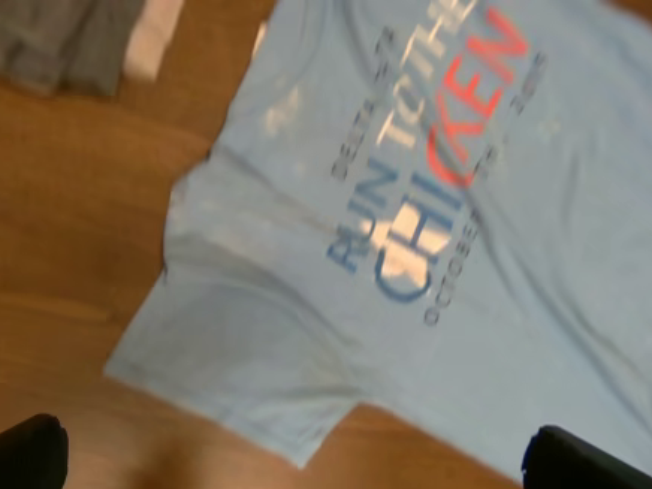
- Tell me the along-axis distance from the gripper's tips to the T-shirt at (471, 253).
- about 34.5 cm
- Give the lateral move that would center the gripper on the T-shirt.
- right by 16.0 cm
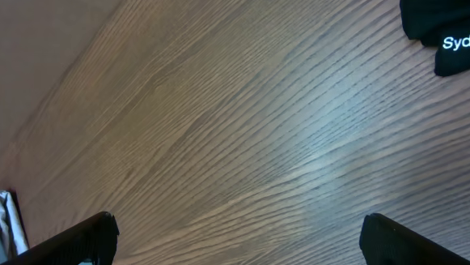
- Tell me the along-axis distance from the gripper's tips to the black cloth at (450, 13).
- about 15.5 cm
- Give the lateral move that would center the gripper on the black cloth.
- right by 16.6 cm
